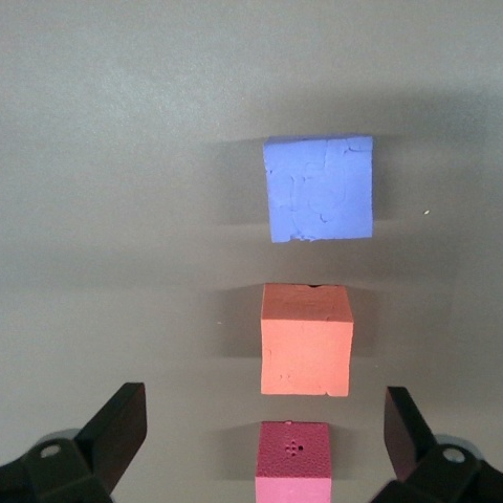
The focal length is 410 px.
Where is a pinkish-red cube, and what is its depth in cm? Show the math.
Location: (293, 461)
Edges: (257, 462), (331, 462)
Size in the image = 331 − 257 = 74 px
Physical size ≈ 6.0 cm
Distance = focal length × physical size / size in the image = 410 × 6.0 / 74 = 33.2 cm
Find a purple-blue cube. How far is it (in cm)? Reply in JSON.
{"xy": [321, 188], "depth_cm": 23.6}
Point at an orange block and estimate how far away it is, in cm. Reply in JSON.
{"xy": [308, 339], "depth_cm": 27.0}
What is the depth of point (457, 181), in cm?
29.1
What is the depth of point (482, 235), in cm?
30.5
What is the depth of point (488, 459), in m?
0.378
